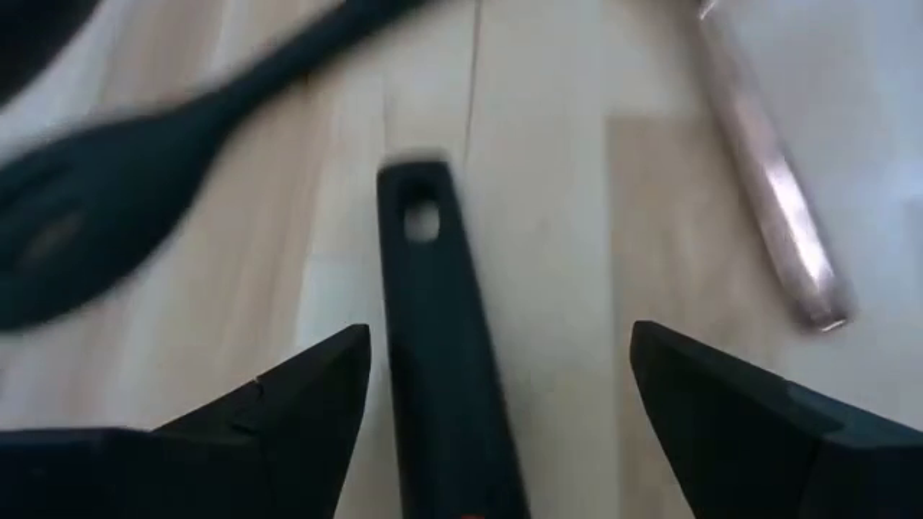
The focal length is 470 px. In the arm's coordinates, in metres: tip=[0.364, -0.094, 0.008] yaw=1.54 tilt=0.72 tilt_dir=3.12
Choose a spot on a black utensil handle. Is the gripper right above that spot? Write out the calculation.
Black utensil handle: pixel (456, 449)
Where the gripper would land: (502, 360)
Gap right in the picture ≈ -0.012 m
Gap up in the picture ≈ -0.022 m
Picture right, in the arm's axes = (cos(yaw), sin(yaw)) = (cos(1.54), sin(1.54)) = (0.031, 1.000)
Picture up, in the arm's axes = (-sin(yaw), cos(yaw)) = (-1.000, 0.031)
Move = gap right × picture right + gap up × picture up = -0.012 × (0.031, 1.000) + (-0.022) × (-1.000, 0.031) = (0.022, -0.013) m
Goal = tip + move = (0.364, -0.094) + (0.022, -0.013) = (0.386, -0.107) m
Distance to move = √(0.022² + (-0.013)²) = 0.026 m
Lined up (within 0.02 m)? 0.026 ≥ 0.02, so no
